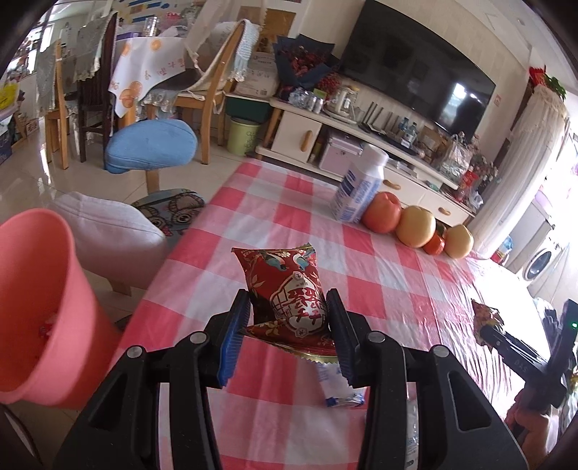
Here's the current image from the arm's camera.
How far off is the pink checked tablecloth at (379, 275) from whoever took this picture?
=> Depth: 303 millimeters.
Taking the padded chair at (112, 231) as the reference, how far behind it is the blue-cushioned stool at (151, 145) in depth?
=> By about 229 millimeters.
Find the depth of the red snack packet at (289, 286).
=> 105 millimeters or so.
